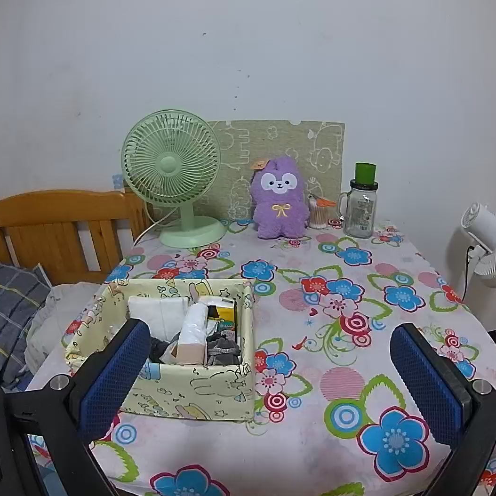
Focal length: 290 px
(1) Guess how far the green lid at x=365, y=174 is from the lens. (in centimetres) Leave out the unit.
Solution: 66.3
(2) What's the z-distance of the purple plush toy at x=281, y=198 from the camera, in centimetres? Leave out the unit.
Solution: 70.3
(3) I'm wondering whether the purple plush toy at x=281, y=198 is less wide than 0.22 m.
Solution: Yep
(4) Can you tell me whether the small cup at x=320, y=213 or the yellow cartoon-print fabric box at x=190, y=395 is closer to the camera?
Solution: yellow cartoon-print fabric box
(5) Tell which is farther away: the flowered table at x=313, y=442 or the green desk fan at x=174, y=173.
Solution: green desk fan
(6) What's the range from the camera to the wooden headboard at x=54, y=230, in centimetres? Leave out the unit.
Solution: 80.3
